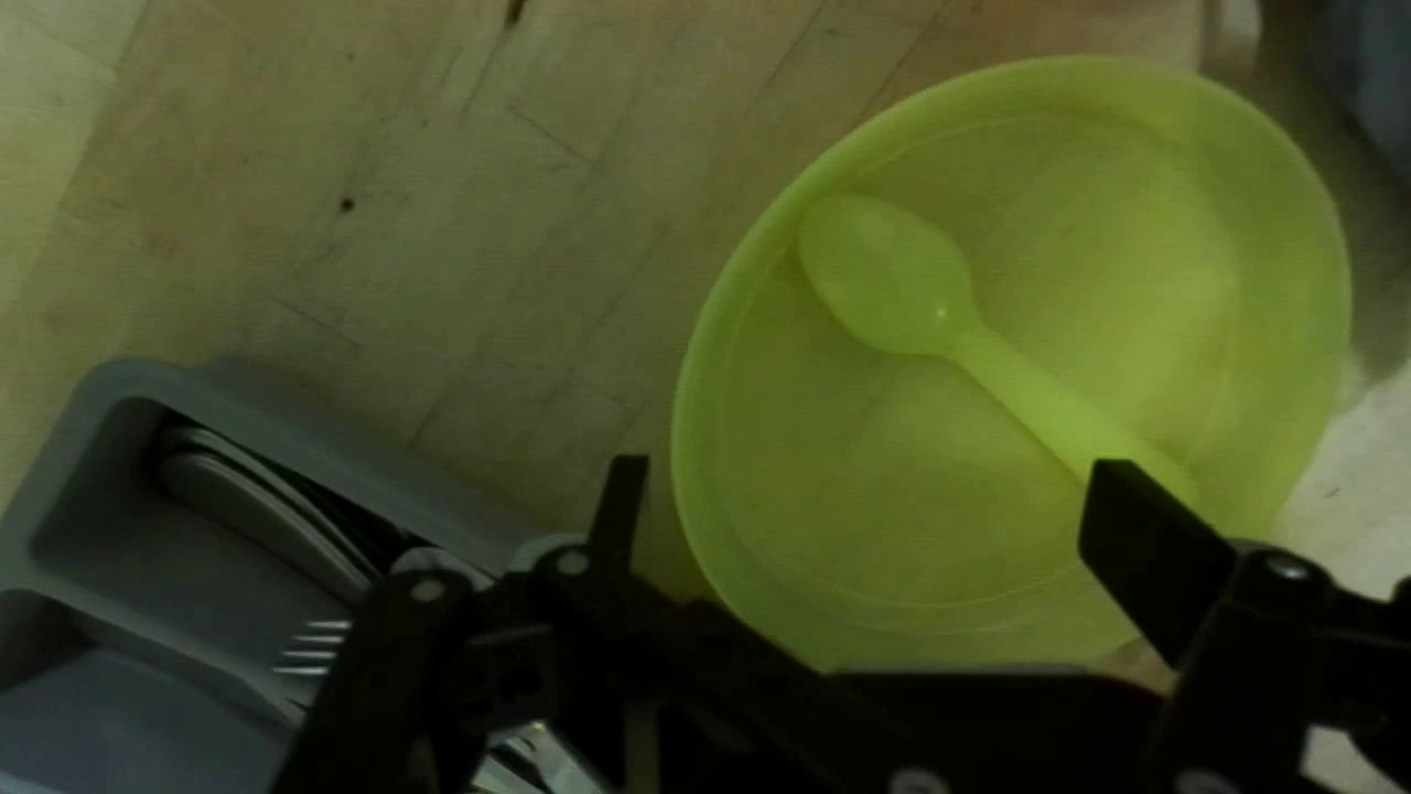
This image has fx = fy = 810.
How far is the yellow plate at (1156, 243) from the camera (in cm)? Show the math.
True span ≈ 19.3 cm
Edges: (681, 367), (1348, 358)
Span in pixels = √((1348 − 681)² + (367 − 358)²) = 667 px
Depth = focal length × true span / span in pixels = 810 × 19.3 / 667 = 23.4 cm
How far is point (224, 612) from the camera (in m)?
0.195
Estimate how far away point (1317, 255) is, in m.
0.223
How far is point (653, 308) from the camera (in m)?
0.212
